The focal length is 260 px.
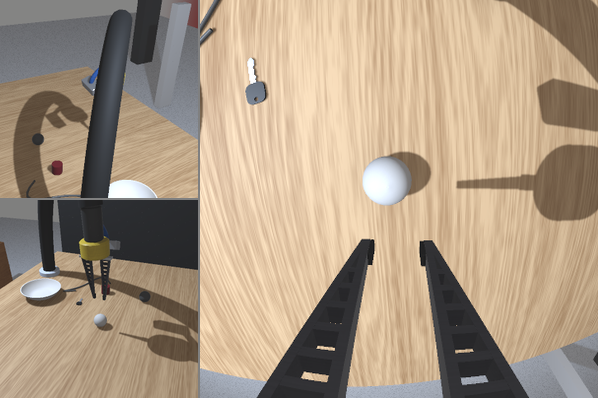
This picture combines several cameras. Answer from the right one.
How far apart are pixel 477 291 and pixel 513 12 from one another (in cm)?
30.2

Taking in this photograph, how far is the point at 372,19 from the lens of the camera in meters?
0.18

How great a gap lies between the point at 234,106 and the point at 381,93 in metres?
0.14

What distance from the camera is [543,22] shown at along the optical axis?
0.615ft

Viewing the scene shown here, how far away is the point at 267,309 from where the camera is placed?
26.7 centimetres

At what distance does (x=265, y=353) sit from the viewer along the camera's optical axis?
29.3 cm

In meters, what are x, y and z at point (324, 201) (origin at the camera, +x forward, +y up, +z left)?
(0.231, -0.002, 0.068)

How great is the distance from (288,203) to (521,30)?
278 mm

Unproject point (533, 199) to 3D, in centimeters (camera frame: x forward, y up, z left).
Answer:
(24.5, 0.0, -14.1)

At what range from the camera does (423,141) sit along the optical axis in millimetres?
220

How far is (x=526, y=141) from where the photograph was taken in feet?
0.74

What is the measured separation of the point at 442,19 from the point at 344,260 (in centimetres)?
24.7

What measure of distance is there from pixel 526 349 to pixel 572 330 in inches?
3.69

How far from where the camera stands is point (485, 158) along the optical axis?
229 mm

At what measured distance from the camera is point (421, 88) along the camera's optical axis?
206 millimetres

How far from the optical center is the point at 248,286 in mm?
255

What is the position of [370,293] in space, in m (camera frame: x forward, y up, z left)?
(0.266, -0.103, 0.031)
